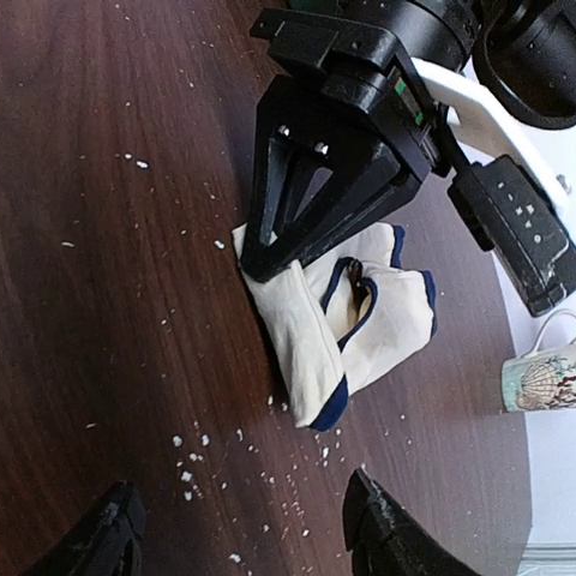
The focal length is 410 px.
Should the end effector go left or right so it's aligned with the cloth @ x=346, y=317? Right
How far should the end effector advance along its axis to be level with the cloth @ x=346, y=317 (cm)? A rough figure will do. Approximately 13 centimetres
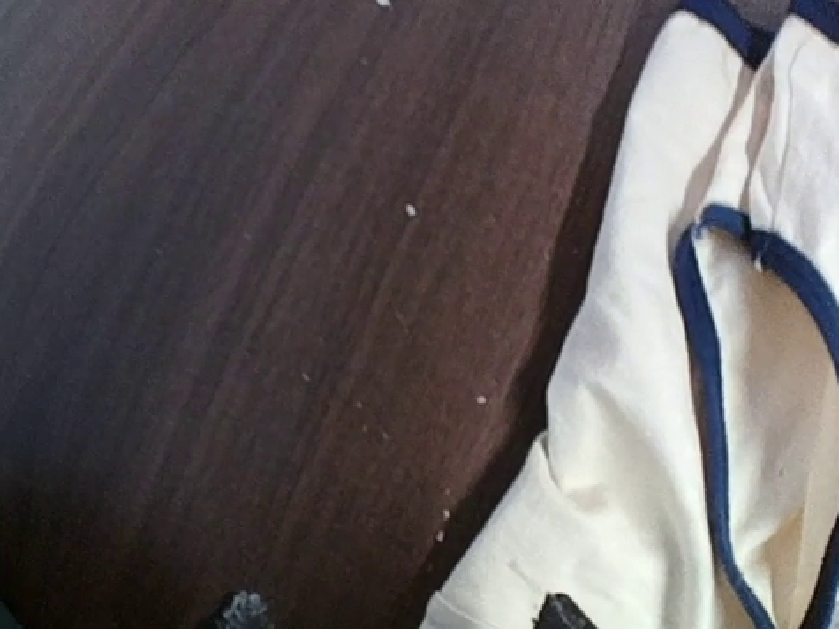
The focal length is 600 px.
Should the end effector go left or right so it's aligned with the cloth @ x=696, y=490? Right
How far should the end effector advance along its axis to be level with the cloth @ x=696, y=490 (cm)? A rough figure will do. Approximately 2 centimetres
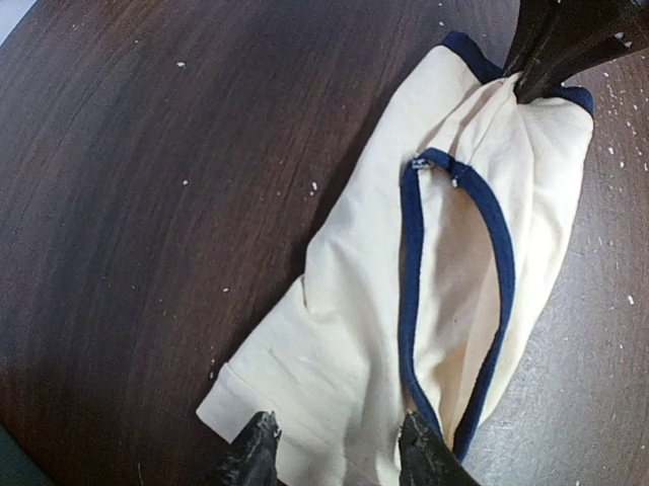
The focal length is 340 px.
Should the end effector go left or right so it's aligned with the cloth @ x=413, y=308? Right
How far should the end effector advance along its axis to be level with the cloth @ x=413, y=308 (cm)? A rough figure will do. Approximately 3 centimetres
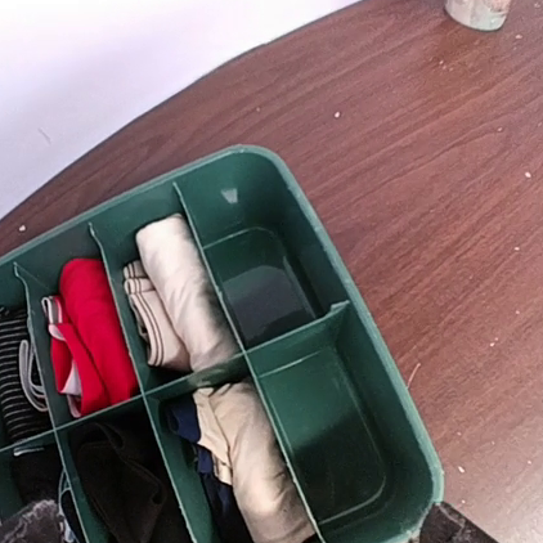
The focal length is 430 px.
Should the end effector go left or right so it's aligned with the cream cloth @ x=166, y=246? Left
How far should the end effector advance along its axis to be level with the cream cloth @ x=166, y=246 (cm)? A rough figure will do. Approximately 19 centimetres
